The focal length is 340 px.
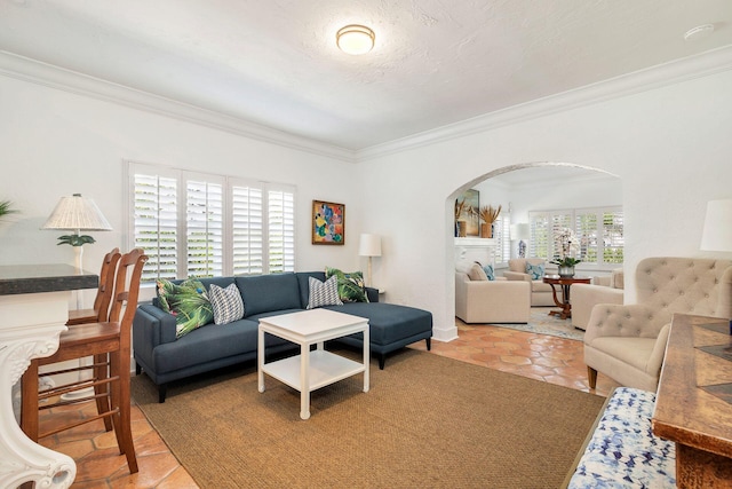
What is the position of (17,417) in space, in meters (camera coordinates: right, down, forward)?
(-1.96, 0.97, 1.89)

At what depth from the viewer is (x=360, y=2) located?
2035 mm

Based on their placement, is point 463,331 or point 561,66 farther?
point 463,331

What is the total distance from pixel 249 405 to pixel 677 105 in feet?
13.8

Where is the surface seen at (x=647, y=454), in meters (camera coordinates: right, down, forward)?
(0.97, 0.72, 1.16)

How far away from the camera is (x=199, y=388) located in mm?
2873

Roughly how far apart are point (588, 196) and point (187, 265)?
25.9 feet

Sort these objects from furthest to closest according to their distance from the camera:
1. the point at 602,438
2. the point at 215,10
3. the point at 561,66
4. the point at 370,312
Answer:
the point at 370,312
the point at 561,66
the point at 215,10
the point at 602,438

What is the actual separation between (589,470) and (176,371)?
275 cm

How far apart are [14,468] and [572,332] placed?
5.39 meters

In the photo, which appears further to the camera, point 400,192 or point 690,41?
point 400,192

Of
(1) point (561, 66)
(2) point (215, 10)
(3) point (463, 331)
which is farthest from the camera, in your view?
(3) point (463, 331)

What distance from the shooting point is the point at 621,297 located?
13.6ft

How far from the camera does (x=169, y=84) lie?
308 centimetres

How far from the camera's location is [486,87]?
315 cm

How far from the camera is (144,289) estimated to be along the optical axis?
330cm

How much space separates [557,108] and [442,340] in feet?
9.53

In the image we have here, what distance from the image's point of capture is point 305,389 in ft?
7.77

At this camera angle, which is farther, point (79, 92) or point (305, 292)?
point (305, 292)

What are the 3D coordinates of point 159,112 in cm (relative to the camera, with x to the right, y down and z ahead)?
(-210, -134, 342)

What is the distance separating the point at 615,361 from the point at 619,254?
5.66m

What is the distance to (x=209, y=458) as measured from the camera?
6.37 feet

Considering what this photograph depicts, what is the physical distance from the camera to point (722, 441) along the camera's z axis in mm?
580
